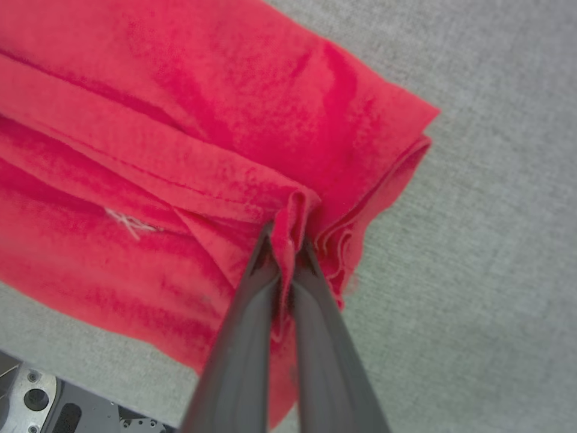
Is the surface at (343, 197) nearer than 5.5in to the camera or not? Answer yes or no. Yes
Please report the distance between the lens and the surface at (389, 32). 3.8in
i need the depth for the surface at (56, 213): 3.9in
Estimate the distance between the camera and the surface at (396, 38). 3.8in
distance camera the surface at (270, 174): 3.8in
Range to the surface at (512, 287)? 4.4in
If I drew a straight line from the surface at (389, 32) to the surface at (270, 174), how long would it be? 2.4in
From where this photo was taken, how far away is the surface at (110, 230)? 4.0in
